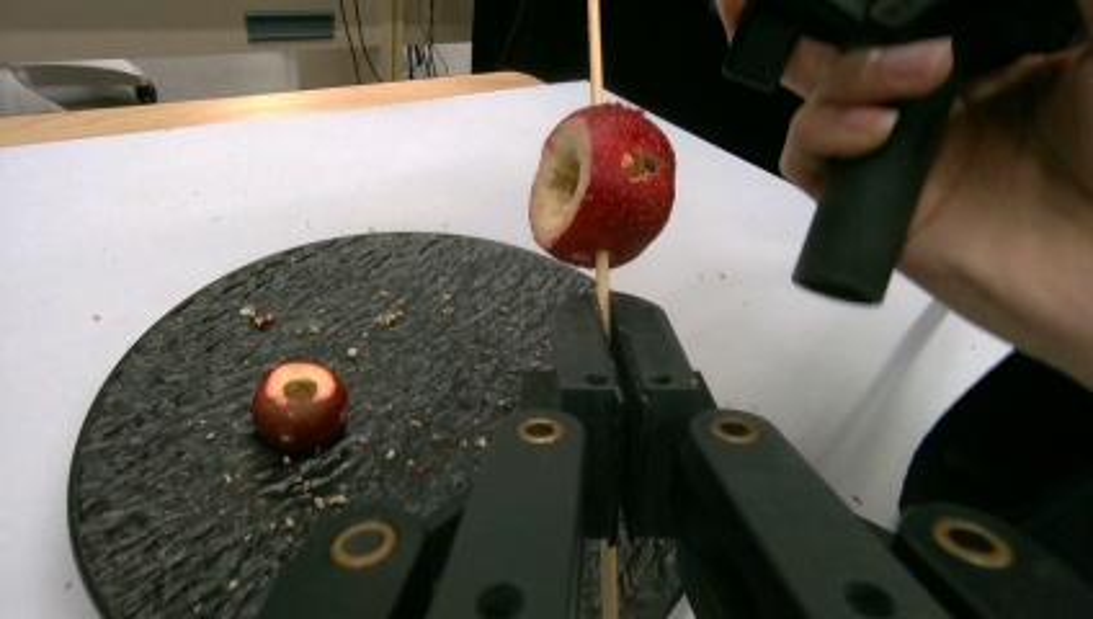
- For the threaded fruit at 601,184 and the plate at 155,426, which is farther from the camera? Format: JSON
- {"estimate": "plate"}
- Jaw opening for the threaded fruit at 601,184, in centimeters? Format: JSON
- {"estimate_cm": 2.5}
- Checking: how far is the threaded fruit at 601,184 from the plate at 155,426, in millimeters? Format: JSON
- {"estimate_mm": 168}
